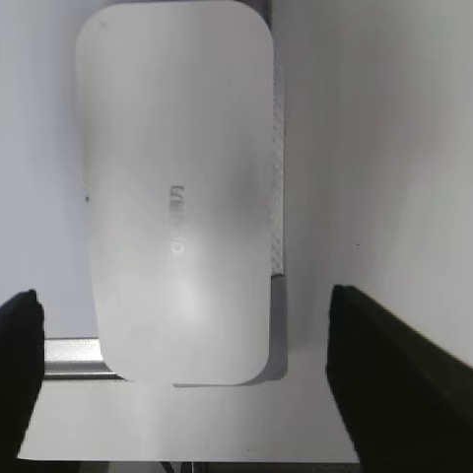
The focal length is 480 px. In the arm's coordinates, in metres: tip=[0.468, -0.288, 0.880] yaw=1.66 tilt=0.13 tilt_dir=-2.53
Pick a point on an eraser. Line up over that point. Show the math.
Eraser: at (177, 187)
Going straight down, the gripper lands at: (190, 249)
Error right in the image ≈ -0.005 m
Error up in the image ≈ 0.022 m
Image right, in the arm's axes = (cos(yaw), sin(yaw)) = (cos(1.66), sin(1.66)) = (-0.089, 0.996)
Image up, in the arm's axes = (-sin(yaw), cos(yaw)) = (-0.996, -0.089)
Move = error right * image right + error up * image up = -0.005 * (-0.089, 0.996) + 0.022 * (-0.996, -0.089) = (-0.021, -0.007) m
New position = tip + move = (0.468, -0.288) + (-0.021, -0.007) = (0.447, -0.295) m
Length of the move = sqrt((-0.021)^2 + (-0.007)^2) = 0.022 m
Already lined up (within 0.02 m)? 0.022 >= 0.02, so no
